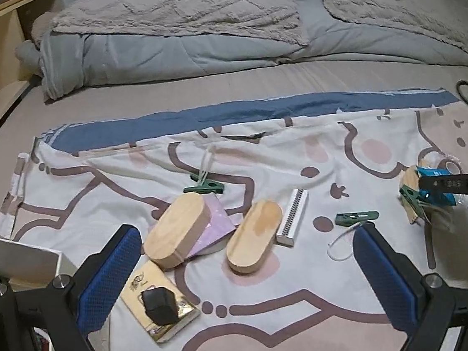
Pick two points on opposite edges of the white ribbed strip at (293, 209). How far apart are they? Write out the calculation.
Real size: about 7.0 cm
Opposite edges: (283, 246), (300, 189)
Size in the image = sqrt((300 - 283)^2 + (246 - 189)^2) = 59 px
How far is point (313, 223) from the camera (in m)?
0.288
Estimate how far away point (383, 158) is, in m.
0.352
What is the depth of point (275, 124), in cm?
38.2
